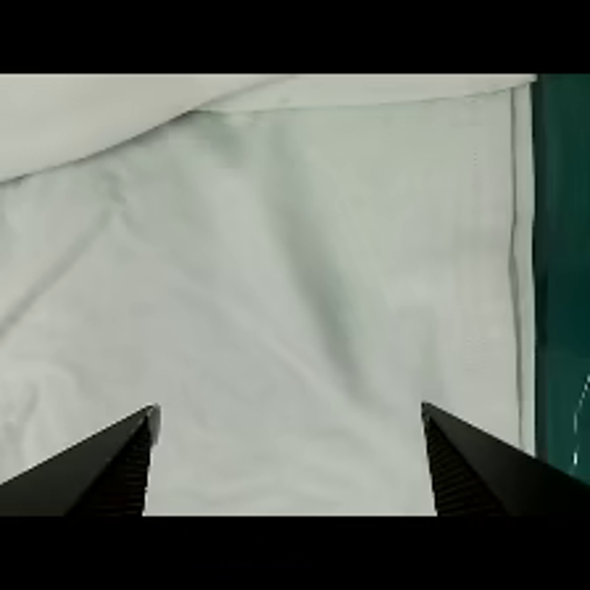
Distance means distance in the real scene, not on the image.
The spot at pixel [193, 230] and the spot at pixel [346, 348] are 105 millimetres apart.
The distance of the spot at pixel [383, 217] from the spot at pixel [472, 269] is about 48 millimetres.
Measured point to point, the spot at pixel [406, 478] and the spot at pixel [309, 341] are 85 millimetres apart.
From the viewpoint of this photo, the spot at pixel [306, 343] is 314 millimetres away.
